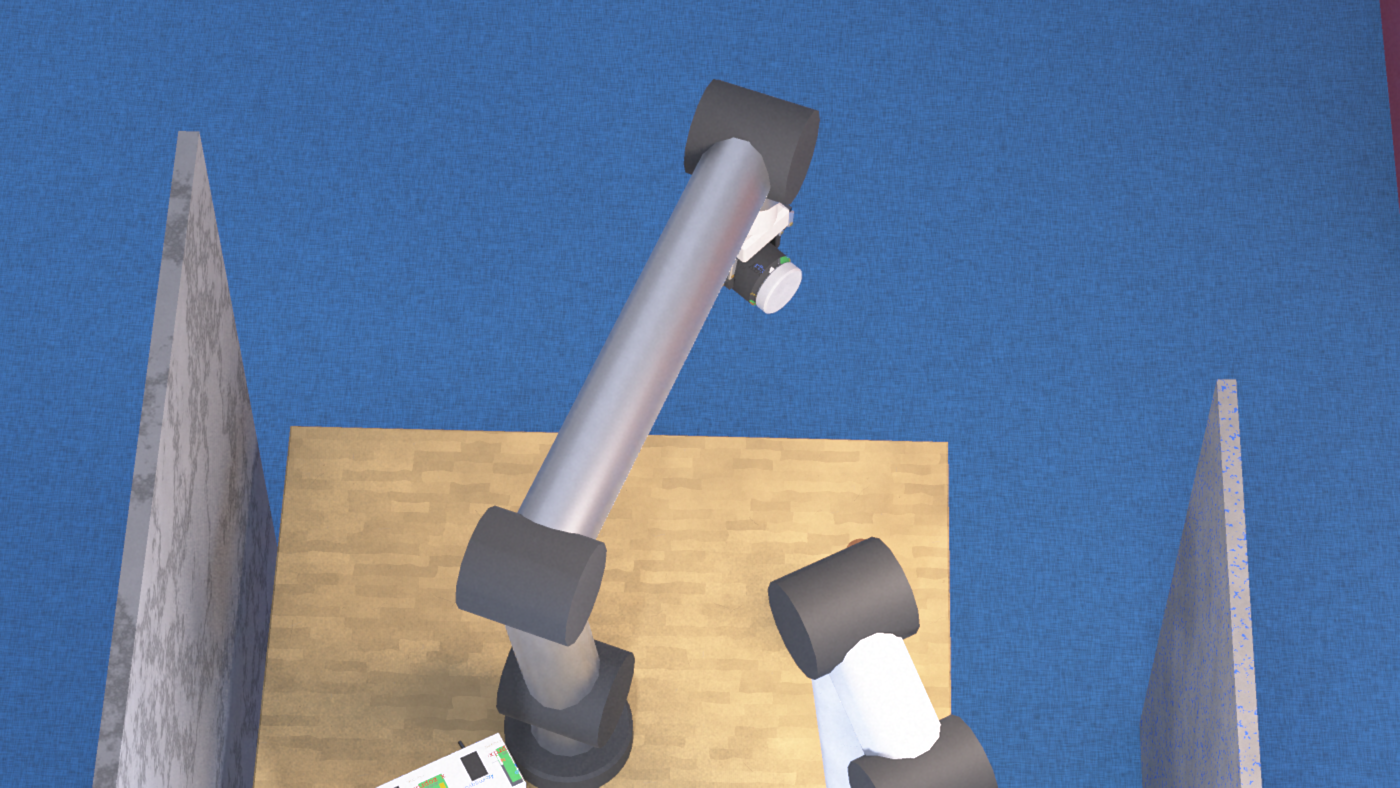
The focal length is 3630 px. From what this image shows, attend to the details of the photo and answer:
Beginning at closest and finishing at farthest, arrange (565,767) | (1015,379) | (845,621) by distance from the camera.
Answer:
(845,621), (565,767), (1015,379)

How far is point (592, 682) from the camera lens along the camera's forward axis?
11.557 ft

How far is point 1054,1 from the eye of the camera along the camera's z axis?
5.043 meters

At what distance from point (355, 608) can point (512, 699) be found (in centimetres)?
28.6

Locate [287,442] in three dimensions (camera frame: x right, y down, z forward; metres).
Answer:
(-0.529, 0.062, 4.648)

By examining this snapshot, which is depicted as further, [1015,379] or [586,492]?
[1015,379]

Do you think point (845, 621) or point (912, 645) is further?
point (912, 645)

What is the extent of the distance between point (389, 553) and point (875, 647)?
75.9 cm

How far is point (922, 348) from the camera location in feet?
15.516

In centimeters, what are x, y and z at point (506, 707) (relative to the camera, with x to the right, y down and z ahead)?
(-19.0, 30.8, 356.6)

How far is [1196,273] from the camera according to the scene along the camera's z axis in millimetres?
4795

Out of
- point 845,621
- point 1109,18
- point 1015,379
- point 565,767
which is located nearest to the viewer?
point 845,621

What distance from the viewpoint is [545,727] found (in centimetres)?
357.4

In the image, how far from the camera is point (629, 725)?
3.656 metres

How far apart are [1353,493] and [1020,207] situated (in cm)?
60.1

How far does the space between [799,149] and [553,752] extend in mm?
651

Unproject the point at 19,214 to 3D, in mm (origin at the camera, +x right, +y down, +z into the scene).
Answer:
(-909, -240, 4841)

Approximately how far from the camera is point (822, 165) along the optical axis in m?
4.889

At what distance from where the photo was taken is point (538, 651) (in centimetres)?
337.8

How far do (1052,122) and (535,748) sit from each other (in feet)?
5.290

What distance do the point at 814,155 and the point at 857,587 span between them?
1.757 meters

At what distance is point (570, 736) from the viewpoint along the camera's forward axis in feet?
11.711
